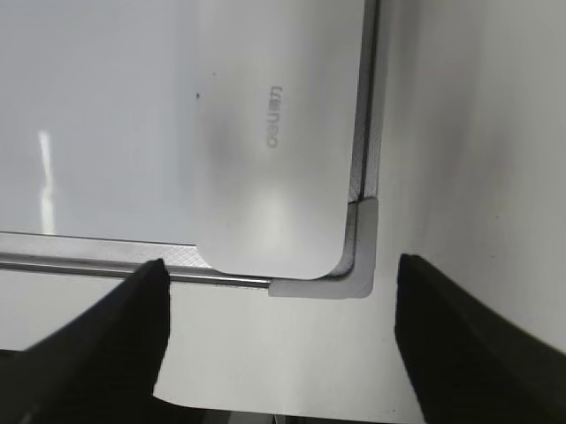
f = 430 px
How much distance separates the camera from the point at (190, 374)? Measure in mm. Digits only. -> 229
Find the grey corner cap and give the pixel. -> (357, 256)
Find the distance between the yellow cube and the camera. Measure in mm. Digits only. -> yellow cube not found
